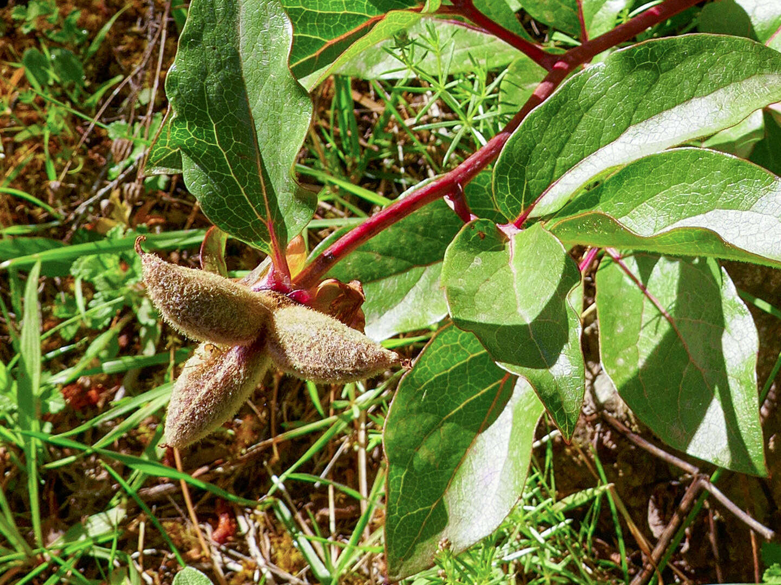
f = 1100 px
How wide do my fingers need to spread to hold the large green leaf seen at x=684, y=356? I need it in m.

0.047 m

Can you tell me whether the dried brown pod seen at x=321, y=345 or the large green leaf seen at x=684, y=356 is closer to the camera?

the dried brown pod

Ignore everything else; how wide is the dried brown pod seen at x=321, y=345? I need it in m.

0.016 m

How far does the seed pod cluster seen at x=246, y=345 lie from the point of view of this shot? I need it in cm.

28.5 cm

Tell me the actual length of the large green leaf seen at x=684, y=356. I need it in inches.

3.0 in

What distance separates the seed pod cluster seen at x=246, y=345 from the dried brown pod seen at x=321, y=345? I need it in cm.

2.4 cm

